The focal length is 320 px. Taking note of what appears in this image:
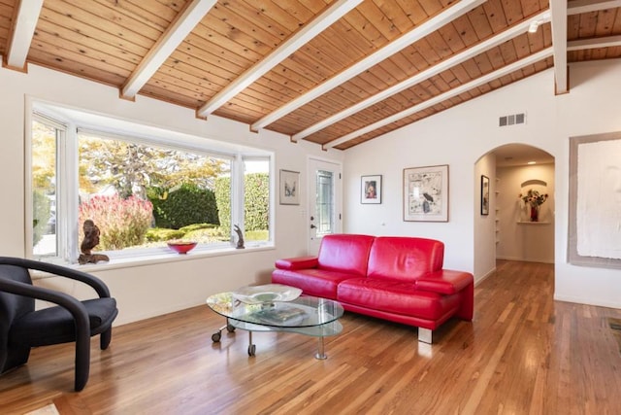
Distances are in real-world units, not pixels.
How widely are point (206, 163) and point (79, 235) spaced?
68.2 inches

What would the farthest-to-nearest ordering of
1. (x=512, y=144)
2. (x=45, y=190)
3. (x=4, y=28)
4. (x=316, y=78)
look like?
(x=512, y=144) > (x=316, y=78) > (x=45, y=190) > (x=4, y=28)

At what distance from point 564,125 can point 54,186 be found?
5.90m

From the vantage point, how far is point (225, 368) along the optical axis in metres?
2.33

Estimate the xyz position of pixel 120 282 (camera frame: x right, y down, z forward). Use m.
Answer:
(-1.89, 0.75, 3.23)

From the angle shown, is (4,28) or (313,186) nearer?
(4,28)

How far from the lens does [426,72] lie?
381 cm

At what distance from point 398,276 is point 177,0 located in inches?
123

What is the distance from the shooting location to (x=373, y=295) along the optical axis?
308 centimetres

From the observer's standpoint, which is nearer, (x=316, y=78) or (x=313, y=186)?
(x=316, y=78)

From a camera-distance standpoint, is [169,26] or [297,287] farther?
[297,287]

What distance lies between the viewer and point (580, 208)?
4.04m

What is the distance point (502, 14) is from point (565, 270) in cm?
320

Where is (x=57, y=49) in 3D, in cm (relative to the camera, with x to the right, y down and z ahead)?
(-202, -126, 259)

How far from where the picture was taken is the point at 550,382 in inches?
84.8

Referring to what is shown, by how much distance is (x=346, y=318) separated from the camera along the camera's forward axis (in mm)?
3477

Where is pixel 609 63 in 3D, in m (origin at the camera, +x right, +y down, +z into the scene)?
(3.68, -1.76, 3.98)

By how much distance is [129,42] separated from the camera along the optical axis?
2656 mm

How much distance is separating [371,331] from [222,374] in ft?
4.72

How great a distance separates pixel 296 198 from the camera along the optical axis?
5164mm

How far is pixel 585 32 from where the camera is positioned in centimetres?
357

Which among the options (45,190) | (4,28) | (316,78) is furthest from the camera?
(316,78)

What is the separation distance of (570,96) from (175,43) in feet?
15.4
